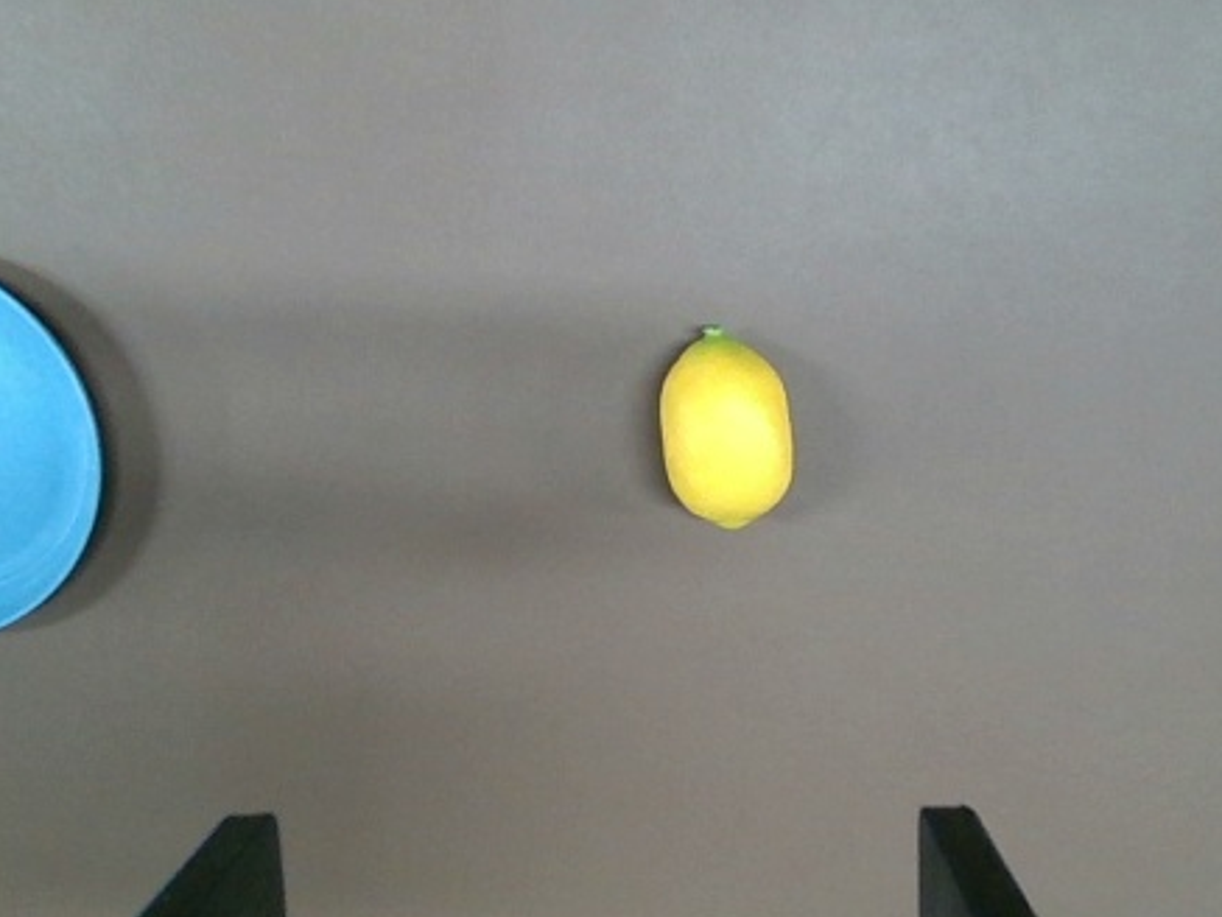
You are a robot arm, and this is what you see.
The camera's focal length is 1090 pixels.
[request] Tell me how long the lemon is, end to end. Roughly is fine.
[reply] about 9cm
[request] What depth does the camera see the lemon at? Roughly is fine.
[reply] about 47cm
[request] the lemon, width
Roughly is fine.
[reply] about 6cm
